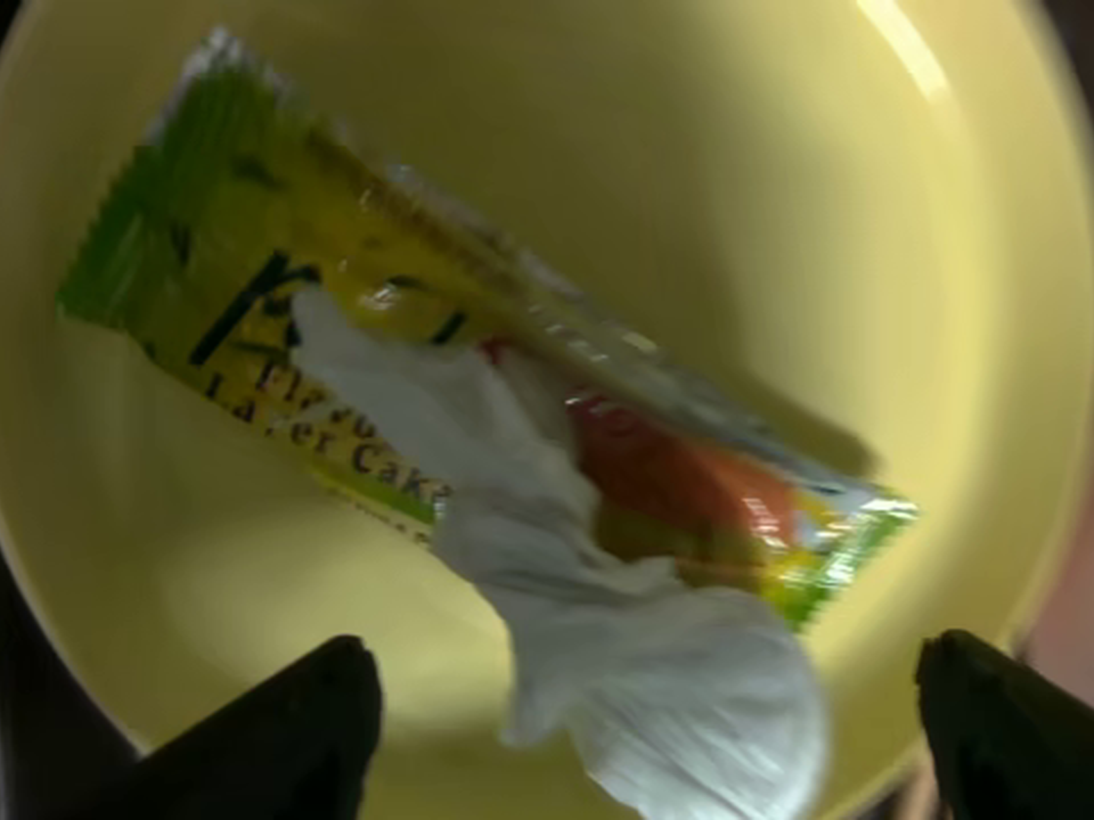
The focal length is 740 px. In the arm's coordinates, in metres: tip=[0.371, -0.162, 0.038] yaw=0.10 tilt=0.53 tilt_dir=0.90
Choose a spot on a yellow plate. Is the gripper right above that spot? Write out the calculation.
Yellow plate: at (792, 169)
Going straight down, the gripper lands at: (626, 660)
Offset right in the image: about 0.047 m
Offset up in the image: about 0.076 m
Image right, in the arm's axes = (cos(yaw), sin(yaw)) = (cos(0.10), sin(0.10)) = (0.995, 0.100)
Image up, in the arm's axes = (-sin(yaw), cos(yaw)) = (-0.100, 0.995)
Move = offset right * image right + offset up * image up = 0.047 * (0.995, 0.100) + 0.076 * (-0.100, 0.995) = (0.039, 0.080) m
Goal = tip + move = (0.371, -0.162) + (0.039, 0.080) = (0.410, -0.082) m
Distance to move = sqrt(0.039^2 + 0.080^2) = 0.089 m
Lined up (within 0.02 m)? 0.089 >= 0.02, so no
